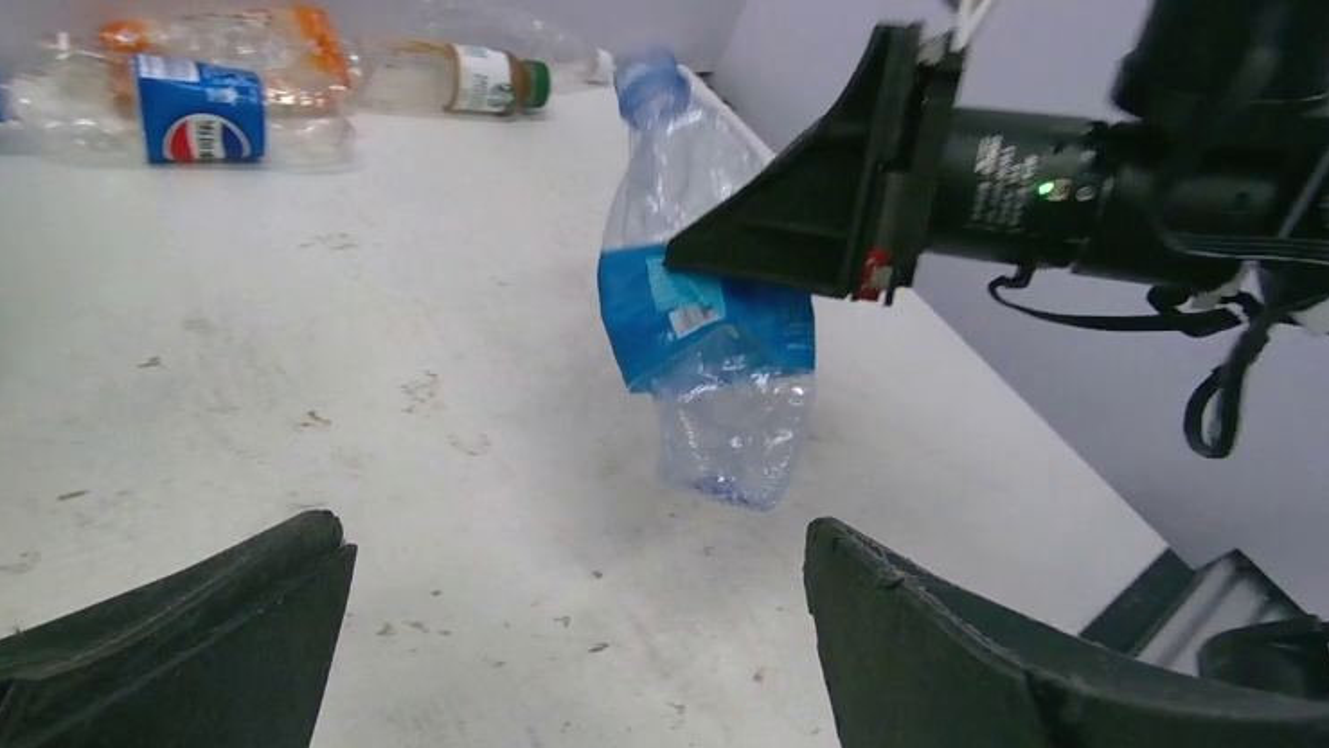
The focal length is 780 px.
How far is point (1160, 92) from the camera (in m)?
0.253
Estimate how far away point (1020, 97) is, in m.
0.691
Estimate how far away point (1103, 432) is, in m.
0.712
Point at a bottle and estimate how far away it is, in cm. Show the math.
Location: (711, 337)
Edge pixels: (622, 58), (771, 505)
Size in pixels = sqrt((771 - 622)^2 + (505 - 58)^2) = 471 px
Actual size ≈ 21.1 cm
Distance = focal length * actual size / size in pixels = 780 * 21.1 / 471 = 34.9 cm
